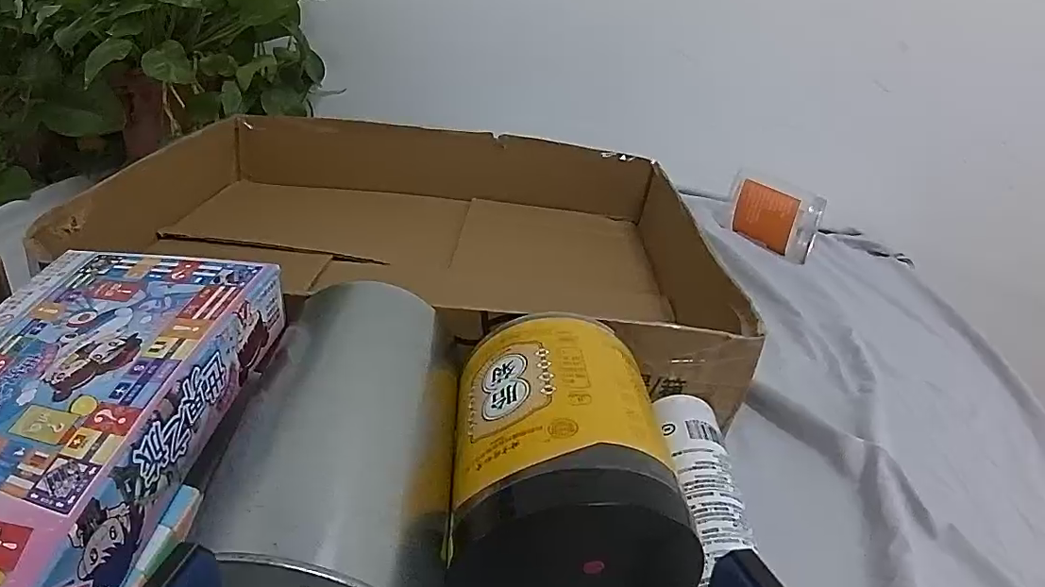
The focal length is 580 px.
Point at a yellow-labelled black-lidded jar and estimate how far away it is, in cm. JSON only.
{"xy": [576, 547], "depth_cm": 15.9}
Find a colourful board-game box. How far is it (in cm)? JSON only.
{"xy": [35, 458], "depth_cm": 13.2}
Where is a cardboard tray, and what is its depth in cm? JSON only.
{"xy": [497, 227], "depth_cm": 49.6}
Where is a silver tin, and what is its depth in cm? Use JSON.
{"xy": [328, 496], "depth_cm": 15.0}
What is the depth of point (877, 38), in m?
0.531
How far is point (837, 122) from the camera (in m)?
0.613
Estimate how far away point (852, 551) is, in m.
0.230
